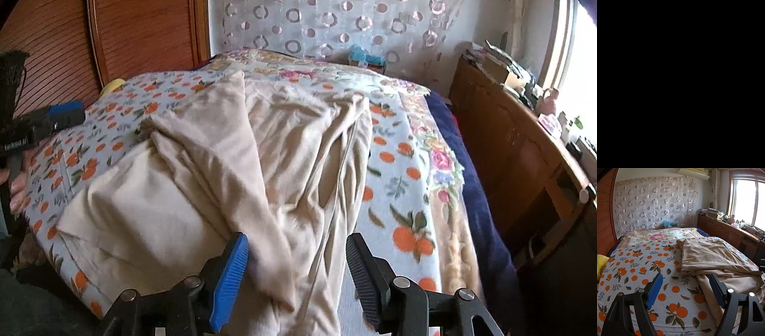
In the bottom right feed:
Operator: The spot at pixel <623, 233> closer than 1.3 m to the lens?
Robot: No.
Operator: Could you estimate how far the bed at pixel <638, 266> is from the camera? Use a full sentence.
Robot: The bed at pixel <638, 266> is at a depth of 0.24 m.
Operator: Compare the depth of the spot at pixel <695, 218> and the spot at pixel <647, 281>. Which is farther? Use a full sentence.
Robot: Out of the spot at pixel <695, 218> and the spot at pixel <647, 281>, the one further from the camera is the spot at pixel <695, 218>.
